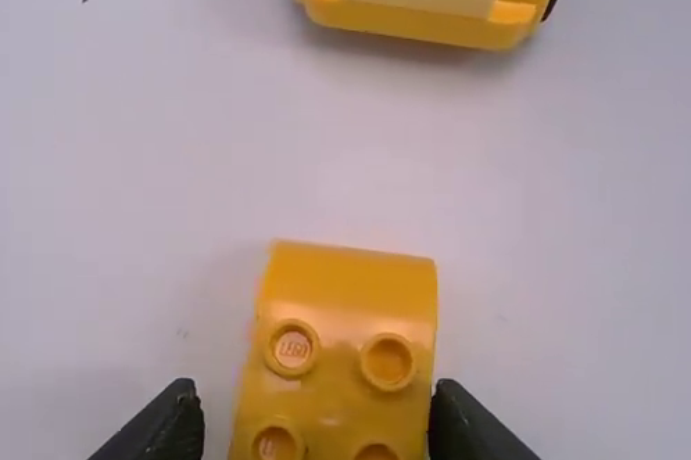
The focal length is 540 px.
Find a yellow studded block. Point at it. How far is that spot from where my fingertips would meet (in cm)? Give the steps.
Where the fingertips would meet: pixel (312, 410), depth ≈ 9.5 cm
Yellow studded block: pixel (328, 445), depth ≈ 8.6 cm
Forward = object depth − fingertip depth = 8.6 − 9.5 = -0.9 cm
Right of the fingertips ≈ 0.2 cm
Down from the fingertips ≈ 0.3 cm
Distance = √(forward² + right² + down²) = √((-0.9)² + 0.2² + 0.3²) = 1.0 cm
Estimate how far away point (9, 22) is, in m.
0.146
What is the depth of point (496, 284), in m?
0.116
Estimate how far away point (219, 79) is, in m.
0.137
